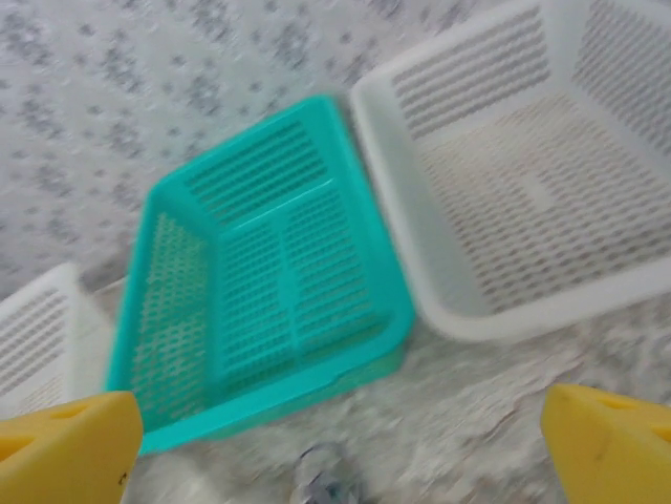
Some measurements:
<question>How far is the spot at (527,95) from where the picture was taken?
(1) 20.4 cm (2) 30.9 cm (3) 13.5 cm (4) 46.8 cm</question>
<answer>(4)</answer>
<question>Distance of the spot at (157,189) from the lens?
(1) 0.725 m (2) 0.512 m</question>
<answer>(2)</answer>
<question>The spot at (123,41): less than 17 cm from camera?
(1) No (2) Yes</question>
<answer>(1)</answer>
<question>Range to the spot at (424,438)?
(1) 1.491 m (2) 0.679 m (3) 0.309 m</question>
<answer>(3)</answer>
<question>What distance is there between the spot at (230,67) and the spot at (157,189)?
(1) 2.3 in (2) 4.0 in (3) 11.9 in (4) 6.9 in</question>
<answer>(4)</answer>
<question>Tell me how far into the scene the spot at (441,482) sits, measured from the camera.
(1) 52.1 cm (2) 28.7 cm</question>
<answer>(2)</answer>
